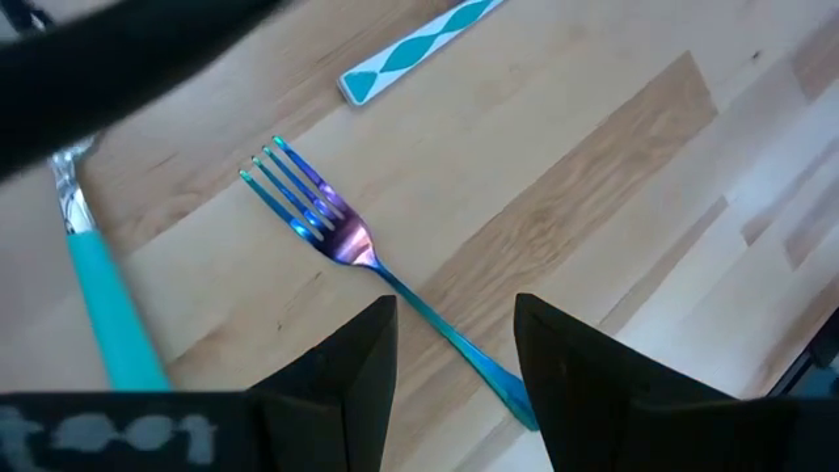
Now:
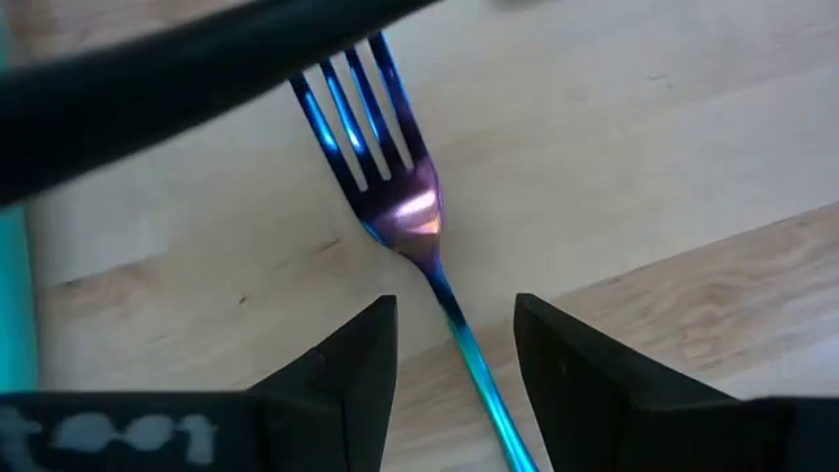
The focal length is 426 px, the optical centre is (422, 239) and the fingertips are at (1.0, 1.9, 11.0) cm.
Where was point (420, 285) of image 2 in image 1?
[374, 277]
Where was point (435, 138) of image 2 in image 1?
[349, 195]
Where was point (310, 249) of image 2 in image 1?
[306, 283]
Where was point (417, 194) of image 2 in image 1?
[354, 229]
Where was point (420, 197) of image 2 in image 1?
[356, 230]
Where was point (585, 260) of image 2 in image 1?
[459, 227]
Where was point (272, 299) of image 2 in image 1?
[295, 320]
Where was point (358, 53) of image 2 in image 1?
[281, 159]
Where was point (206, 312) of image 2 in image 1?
[261, 342]
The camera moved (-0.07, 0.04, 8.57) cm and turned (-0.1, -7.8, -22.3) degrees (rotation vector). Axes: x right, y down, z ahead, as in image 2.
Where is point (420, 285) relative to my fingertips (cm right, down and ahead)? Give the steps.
Match in image 1: (374, 277)
Lens distortion: small
With the camera's turn undone = (374, 277) rotated by (0.1, 7.8, 22.3) degrees = (420, 266)
Shift in y = 266 - 285 = -19 px
Pixels from centre = 266 - 239 = 27 px
Depth = (focal length * move down - pixels from centre * move ahead) / shift = (426 * 0.04 - 27 * 8.57) / (-19) = (17.04 - 231.39) / (-19) = -214.35 / (-19) = 11.3 cm
Right of the camera = (x - centre x) * depth / focal length = (420 - 422) * 11.3 / 426 = -0.1 cm
Down from the camera = (y - centre y) * depth / focal length = (285 - 239) * 11.3 / 426 = 1.2 cm
From the fingertips = (right, down, depth) - fingertips = (-0.1, 1.2, 11.3) - (1.0, 1.9, 11.0) = (-1.1, -0.7, 0.3) cm
Is that point where the fingertips would close? maybe
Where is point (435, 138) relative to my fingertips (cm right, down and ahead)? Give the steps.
Match in image 1: (349, 195)
Lens distortion: small
With the camera's turn undone = (349, 195) rotated by (0.1, 7.8, 22.3) degrees = (428, 182)
Shift in y = 182 - 138 = 44 px
Pixels from centre = 182 - 239 = -57 px
Depth = (focal length * move down - pixels from centre * move ahead) / shift = (426 * 0.04 - (-57) * 8.57) / 44 = (17.04 - (-488.49)) / 44 = 505.53 / 44 = 11.5 cm
Right of the camera = (x - centre x) * depth / focal length = (435 - 422) * 11.5 / 426 = 0.4 cm
Down from the camera = (y - centre y) * depth / focal length = (138 - 239) * 11.5 / 426 = -2.7 cm
From the fingertips = (right, down, depth) - fingertips = (0.4, -2.7, 11.5) - (1.0, 1.9, 11.0) = (-0.6, -4.6, 0.5) cm
Is that point where the fingertips would close? no
